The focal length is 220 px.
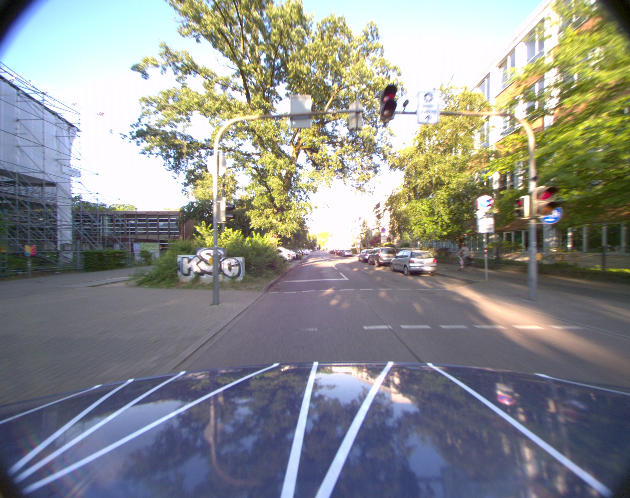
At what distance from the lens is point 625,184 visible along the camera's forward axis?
8.05 m

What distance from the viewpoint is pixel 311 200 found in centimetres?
1825

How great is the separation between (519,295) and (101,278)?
62.9 ft

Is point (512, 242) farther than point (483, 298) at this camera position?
Yes

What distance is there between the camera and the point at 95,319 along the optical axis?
5.33 meters

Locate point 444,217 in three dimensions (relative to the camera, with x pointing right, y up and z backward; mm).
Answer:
(9444, 2472, -16262)

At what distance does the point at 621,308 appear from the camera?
665 cm

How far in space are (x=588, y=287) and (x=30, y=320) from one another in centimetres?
1826

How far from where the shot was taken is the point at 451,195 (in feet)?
53.1

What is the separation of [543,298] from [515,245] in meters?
12.2

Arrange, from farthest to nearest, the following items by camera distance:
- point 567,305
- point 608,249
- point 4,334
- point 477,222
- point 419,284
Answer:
point 608,249
point 419,284
point 477,222
point 567,305
point 4,334

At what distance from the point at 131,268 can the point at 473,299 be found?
21.5 metres

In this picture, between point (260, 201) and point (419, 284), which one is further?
point (260, 201)

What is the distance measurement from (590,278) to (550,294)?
4257mm

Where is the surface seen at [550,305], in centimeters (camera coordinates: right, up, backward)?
(739, -171, -698)

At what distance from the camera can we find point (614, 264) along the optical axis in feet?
37.5

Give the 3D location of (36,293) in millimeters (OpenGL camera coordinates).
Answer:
(-9998, -1484, -7908)

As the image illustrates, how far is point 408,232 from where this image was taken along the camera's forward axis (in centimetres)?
1995

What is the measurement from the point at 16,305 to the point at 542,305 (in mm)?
15678

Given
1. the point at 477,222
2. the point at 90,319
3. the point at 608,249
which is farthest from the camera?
the point at 608,249

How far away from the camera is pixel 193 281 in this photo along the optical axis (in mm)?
9021

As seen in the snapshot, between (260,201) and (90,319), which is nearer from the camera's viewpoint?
(90,319)

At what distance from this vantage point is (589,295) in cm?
836
